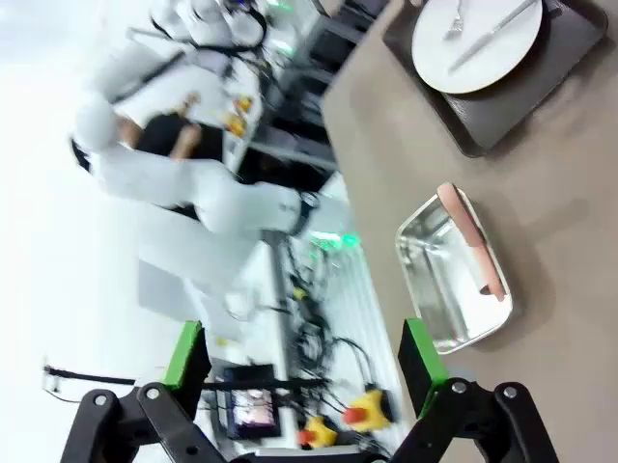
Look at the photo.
Between the round white plate located at (464, 64) and the dark brown tray located at (525, 97), what's the distance?
(A) 12.2 centimetres (B) 6.9 centimetres
Answer: (A)
what depth is the matte tan-brown desk located at (565, 204) at
(A) 109.1 centimetres (B) 31.4 centimetres (C) 16.9 centimetres (D) 58.6 centimetres
Answer: (B)
The pink handle located at (469, 229) is how far from the camera?
(A) 31.9 centimetres (B) 18.9 centimetres
Answer: (A)
farther from camera: the round white plate located at (464, 64) than the dark brown tray located at (525, 97)?
(A) Yes (B) No
Answer: (A)
What's the camera's distance to the spot at pixel (38, 297)?
(A) 107.1 centimetres (B) 182.3 centimetres
Answer: (B)
What's the distance from my viewpoint to the shiny rectangular steel pan located at (433, 290)?
(A) 44.8 centimetres (B) 88.8 centimetres
Answer: (A)
depth from camera for the spot at pixel (188, 333)
(A) 46.5 centimetres (B) 6.5 centimetres (C) 24.1 centimetres (D) 12.5 centimetres
Answer: (D)
